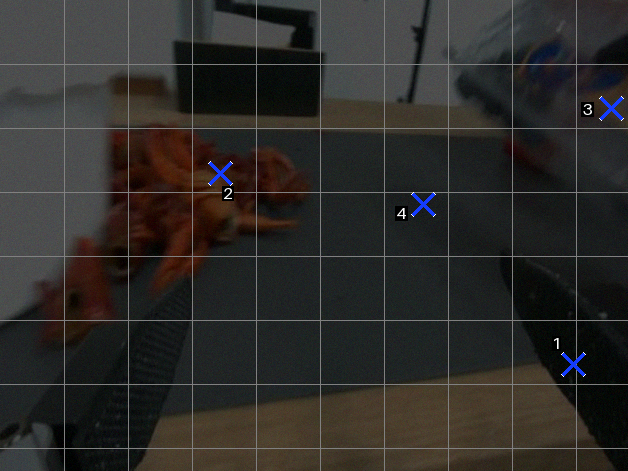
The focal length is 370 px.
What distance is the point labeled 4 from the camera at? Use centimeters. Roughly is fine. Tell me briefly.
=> Around 36 centimetres.
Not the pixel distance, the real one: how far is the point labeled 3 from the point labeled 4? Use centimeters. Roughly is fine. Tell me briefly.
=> The distance is about 16 centimetres.
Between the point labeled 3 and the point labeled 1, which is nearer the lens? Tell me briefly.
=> The point labeled 1, by the look of it.
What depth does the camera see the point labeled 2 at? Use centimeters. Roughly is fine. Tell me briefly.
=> Estimated at 30 centimetres.
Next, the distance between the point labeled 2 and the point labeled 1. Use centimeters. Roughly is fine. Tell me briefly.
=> Roughly 26 centimetres in a straight line.
